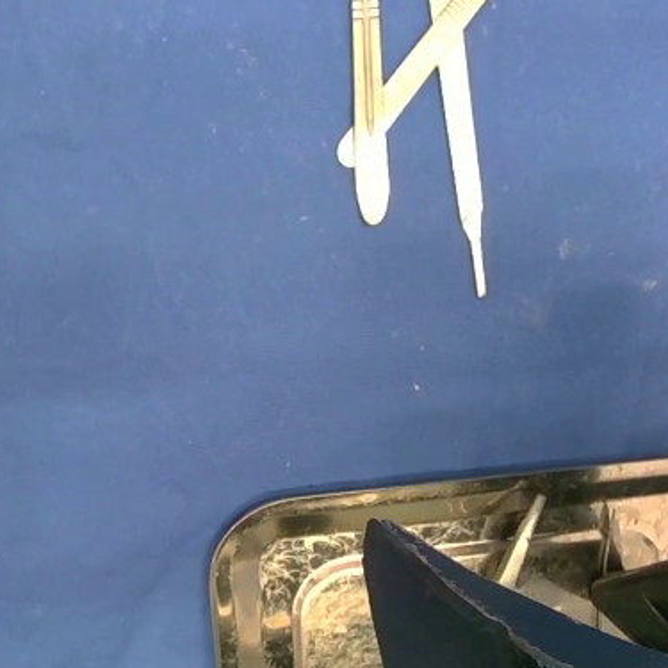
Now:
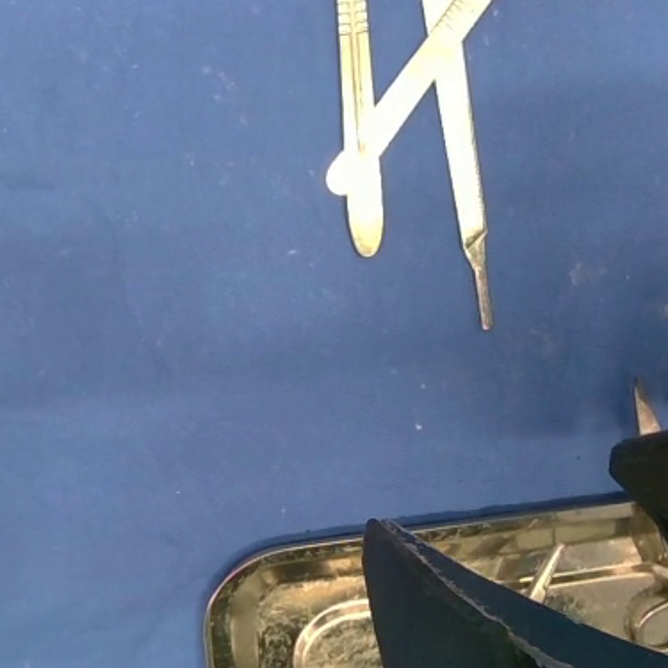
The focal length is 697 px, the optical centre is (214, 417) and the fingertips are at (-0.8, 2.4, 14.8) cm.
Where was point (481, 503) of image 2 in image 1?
[473, 462]
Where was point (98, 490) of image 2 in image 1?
[114, 437]
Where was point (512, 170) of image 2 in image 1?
[506, 150]
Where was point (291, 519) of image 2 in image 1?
[295, 473]
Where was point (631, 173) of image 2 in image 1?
[614, 158]
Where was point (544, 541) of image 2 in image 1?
[529, 503]
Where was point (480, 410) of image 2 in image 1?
[473, 373]
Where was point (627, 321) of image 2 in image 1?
[610, 294]
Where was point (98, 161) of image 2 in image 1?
[127, 125]
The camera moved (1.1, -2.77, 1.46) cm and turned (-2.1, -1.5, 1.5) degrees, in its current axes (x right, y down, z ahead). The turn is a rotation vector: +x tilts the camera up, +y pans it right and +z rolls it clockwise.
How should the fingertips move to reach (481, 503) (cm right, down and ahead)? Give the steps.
Match in image 1: (473, 462)
Lens distortion: small
Corrected for the turn = (473, 462) rotated by (2.1, 1.5, -1.5) degrees = (494, 430)
Parallax in y = 430 - 503 = -73 px
Pixels from centre = 430 - 417 = 13 px
Depth = (focal length * move down - pixels from centre * move ahead) / parallax = (697 * (-2.77) - 13 * 1.46) / (-73) = (-1930.69 - 18.98) / (-73) = -1949.67 / (-73) = 26.7 cm
Right of the camera = (x - centre x) * depth / focal length = (481 - 214) * 26.7 / 697 = 10.2 cm
Down from the camera = (y - centre y) * depth / focal length = (503 - 417) * 26.7 / 697 = 3.3 cm
Offset = (right, down, depth) - fingertips = (10.2, 3.3, 26.7) - (-0.8, 2.4, 14.8) = (11.0, 0.9, 11.9) cm
Between the fingers? no
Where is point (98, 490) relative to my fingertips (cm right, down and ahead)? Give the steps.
Match in image 1: (114, 437)
Lens distortion: small
Corrected for the turn = (114, 437) rotated by (2.1, 1.5, -1.5) degrees = (133, 414)
Parallax in y = 414 - 490 = -76 px
Pixels from centre = 414 - 417 = -3 px
Depth = (focal length * move down - pixels from centre * move ahead) / parallax = (697 * (-2.77) - (-3) * 1.46) / (-76) = (-1930.69 - (-4.38)) / (-76) = -1926.31 / (-76) = 25.3 cm
Right of the camera = (x - centre x) * depth / focal length = (98 - 214) * 25.3 / 697 = -4.2 cm
Down from the camera = (y - centre y) * depth / focal length = (490 - 417) * 25.3 / 697 = 2.6 cm
Offset = (right, down, depth) - fingertips = (-4.2, 2.6, 25.3) - (-0.8, 2.4, 14.8) = (-3.4, 0.2, 10.5) cm
Between the fingers? no
